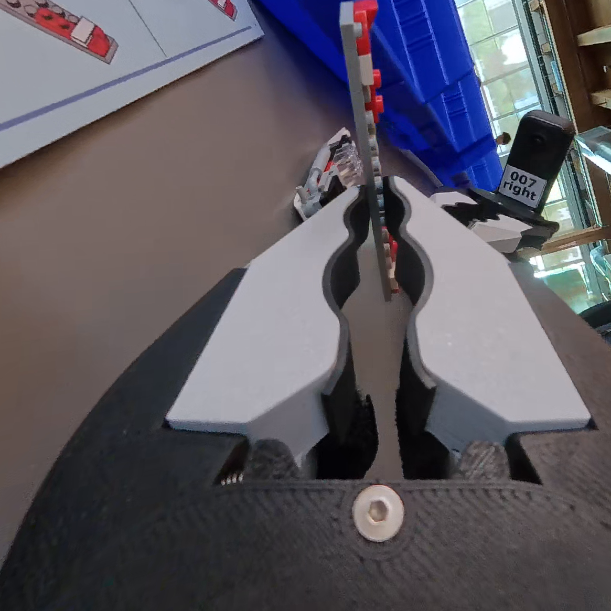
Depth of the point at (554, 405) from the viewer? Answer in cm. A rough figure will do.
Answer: approx. 6 centimetres
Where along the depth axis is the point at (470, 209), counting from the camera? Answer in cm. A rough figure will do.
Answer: approx. 31 centimetres
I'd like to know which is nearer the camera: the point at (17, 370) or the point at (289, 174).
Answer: the point at (17, 370)
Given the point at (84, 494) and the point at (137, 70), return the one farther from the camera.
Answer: the point at (137, 70)
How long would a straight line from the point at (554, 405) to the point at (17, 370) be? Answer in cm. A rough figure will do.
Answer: approx. 10 centimetres
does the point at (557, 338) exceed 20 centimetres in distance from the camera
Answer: nope
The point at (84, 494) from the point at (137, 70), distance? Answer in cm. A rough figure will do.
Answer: approx. 12 centimetres
